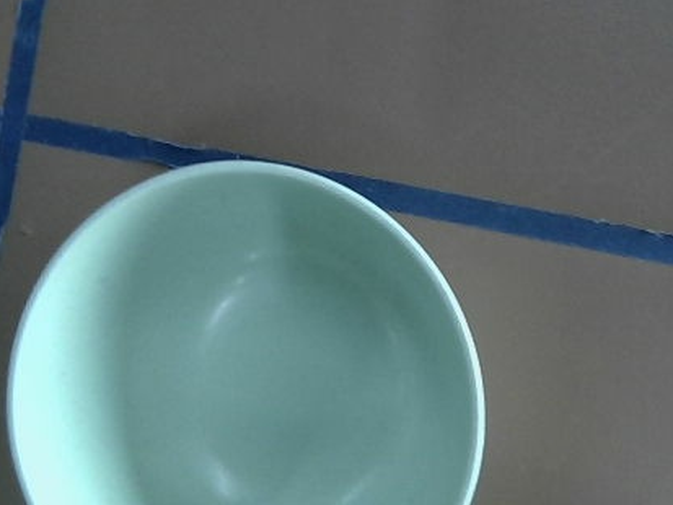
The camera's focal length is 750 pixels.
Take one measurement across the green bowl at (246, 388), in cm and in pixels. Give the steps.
Real size ≈ 13.0 cm
Edge pixels: (8, 409), (483, 409)
Size in the image = 483 - 8 = 475 px
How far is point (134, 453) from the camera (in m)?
0.237
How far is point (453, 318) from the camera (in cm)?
20.3
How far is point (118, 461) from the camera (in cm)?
23.2
